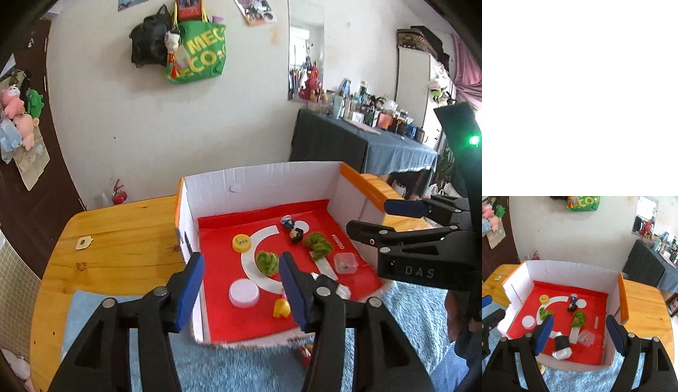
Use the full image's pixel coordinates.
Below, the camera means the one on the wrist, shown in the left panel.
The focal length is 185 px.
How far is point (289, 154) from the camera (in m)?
1.390
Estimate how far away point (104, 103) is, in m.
0.801
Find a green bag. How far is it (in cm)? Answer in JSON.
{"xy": [199, 57], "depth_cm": 71.6}
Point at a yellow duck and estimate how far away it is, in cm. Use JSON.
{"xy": [282, 308], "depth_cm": 19.0}
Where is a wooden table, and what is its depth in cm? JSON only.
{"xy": [120, 235], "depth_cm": 32.2}
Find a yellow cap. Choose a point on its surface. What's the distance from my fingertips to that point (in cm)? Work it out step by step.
Where the fingertips would meet: at (241, 257), depth ≈ 13.1 cm
Yellow cap: at (242, 242), depth ≈ 28.4 cm
Forward = object depth - fingertip depth = 28.4 - 13.1 = 15.3 cm
Right of the fingertips ≈ 0.1 cm
Down from the fingertips ≈ 1.7 cm
Total distance = √(forward² + right² + down²) = √(15.3² + 0.1² + 1.7²) = 15.4 cm
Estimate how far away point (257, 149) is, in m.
1.302
